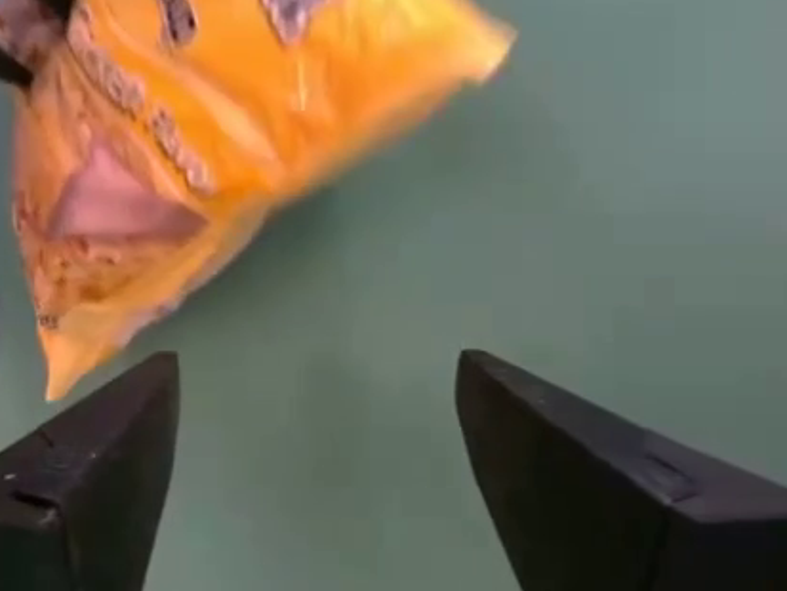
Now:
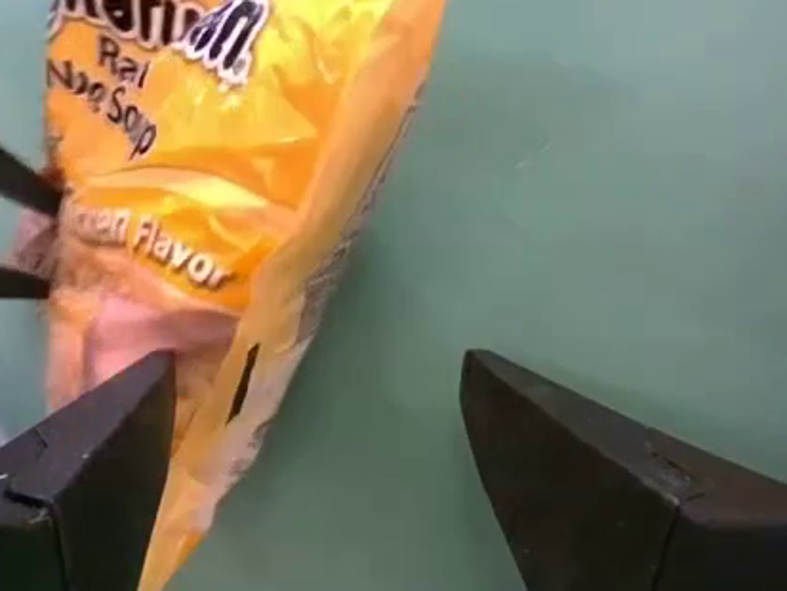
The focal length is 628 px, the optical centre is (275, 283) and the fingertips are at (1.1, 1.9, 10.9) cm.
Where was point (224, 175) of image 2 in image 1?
[246, 111]
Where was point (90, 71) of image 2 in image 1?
out of view
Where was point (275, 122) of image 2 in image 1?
[306, 94]
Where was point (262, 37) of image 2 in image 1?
[322, 14]
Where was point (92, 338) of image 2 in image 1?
[75, 185]
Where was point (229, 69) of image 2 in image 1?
[283, 23]
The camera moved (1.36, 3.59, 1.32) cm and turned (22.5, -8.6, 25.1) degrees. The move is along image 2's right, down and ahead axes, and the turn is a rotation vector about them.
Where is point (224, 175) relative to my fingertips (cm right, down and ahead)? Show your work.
In image 1: (246, 111)
Lens distortion: small
Corrected for the turn = (246, 111) rotated by (-22.5, 8.6, -25.1) degrees = (323, 362)
Shift in y = 362 - 175 = 187 px
Pixels from centre = 362 - 283 = 79 px
Depth = (focal length * move down - pixels from centre * move ahead) / shift = (628 * 3.59 - 79 * 1.32) / 187 = (2254.52 - 104.28) / 187 = 2150.24 / 187 = 11.5 cm
Right of the camera = (x - centre x) * depth / focal length = (224 - 275) * 11.5 / 628 = -0.9 cm
Down from the camera = (y - centre y) * depth / focal length = (175 - 283) * 11.5 / 628 = -2.0 cm
Offset = (right, down, depth) - fingertips = (-0.9, -2.0, 11.5) - (1.1, 1.9, 10.9) = (-2.0, -3.9, 0.6) cm
Is that point where the fingertips would close? no
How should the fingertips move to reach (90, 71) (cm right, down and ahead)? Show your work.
In image 1: out of view, so can't triangulate
Depth: about 14.4 cm
Right of the camera = (x - centre x) * depth / focal length = (90 - 275) * 14.4 / 628 = -4.2 cm
Down from the camera = (y - centre y) * depth / focal length = (71 - 283) * 14.4 / 628 = -4.9 cm
Offset = (right, down, depth) - fingertips = (-4.2, -4.9, 14.4) - (1.1, 1.9, 10.9) = (-5.3, -6.8, 3.5) cm
Is that point where the fingertips would close? no
